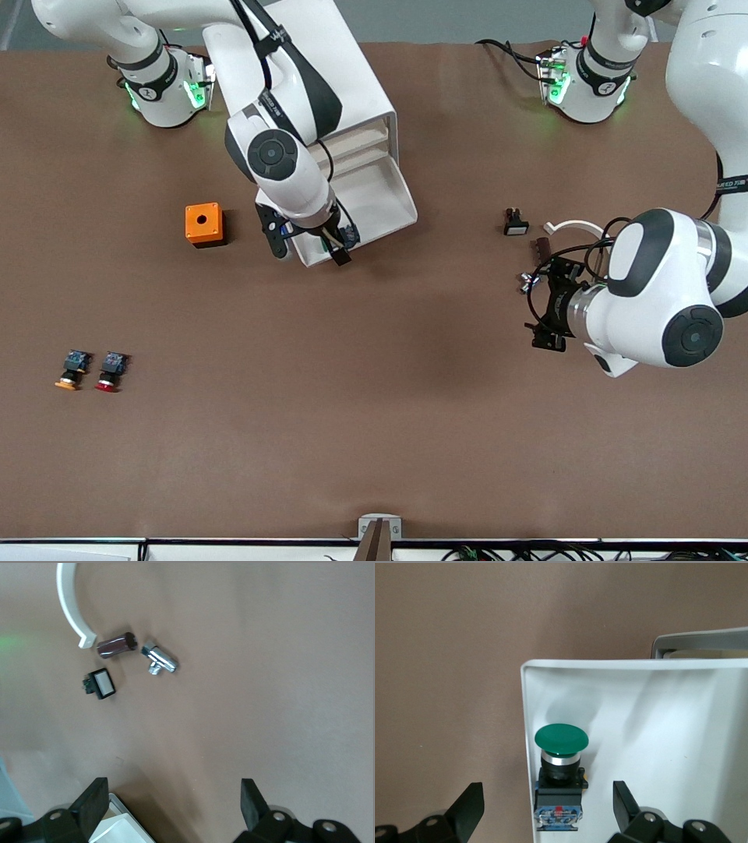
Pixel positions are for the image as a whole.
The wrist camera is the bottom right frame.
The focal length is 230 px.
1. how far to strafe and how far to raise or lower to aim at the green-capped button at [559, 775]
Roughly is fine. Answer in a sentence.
To point right at the green-capped button at [559, 775], I need to shift 1 centimetre to the right and 1 centimetre up.
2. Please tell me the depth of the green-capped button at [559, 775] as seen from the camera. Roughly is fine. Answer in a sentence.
The picture puts the green-capped button at [559, 775] at a depth of 16 centimetres.
